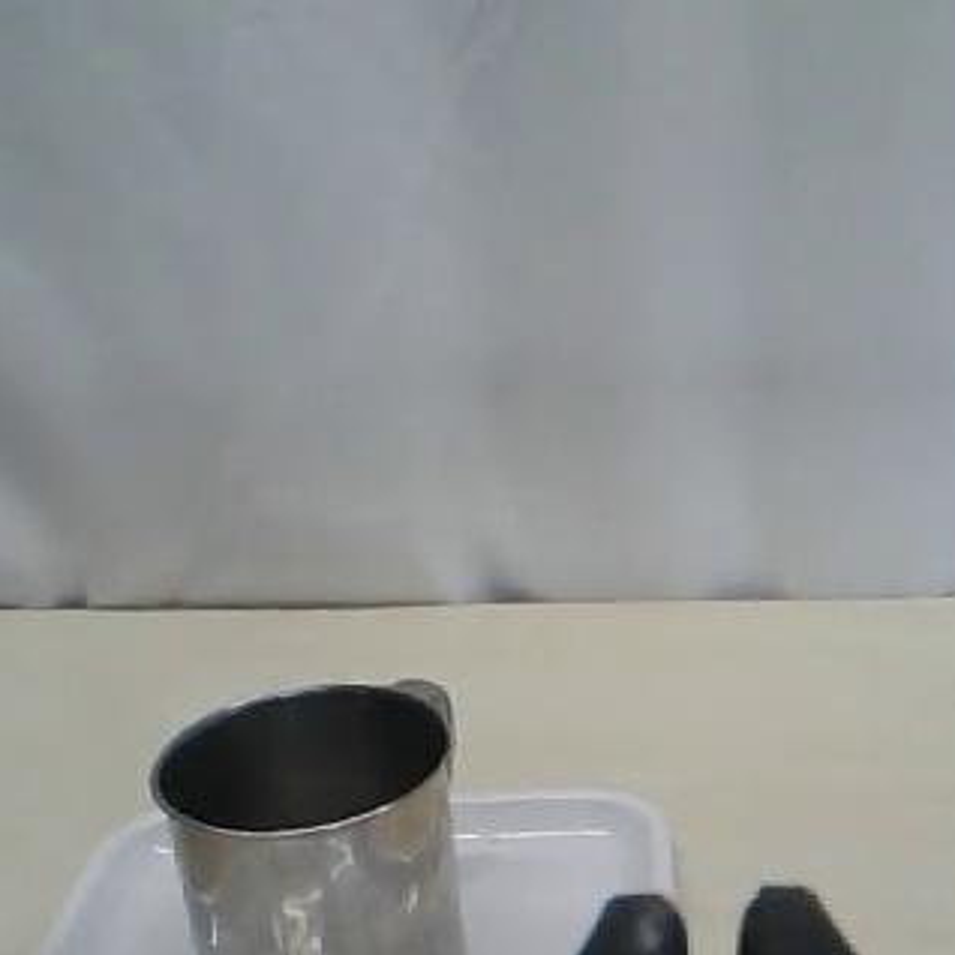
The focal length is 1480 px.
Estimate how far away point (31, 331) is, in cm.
65.0
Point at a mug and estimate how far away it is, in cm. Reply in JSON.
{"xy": [307, 797], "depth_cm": 47.2}
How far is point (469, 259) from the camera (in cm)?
63.4
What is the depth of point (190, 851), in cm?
41.2
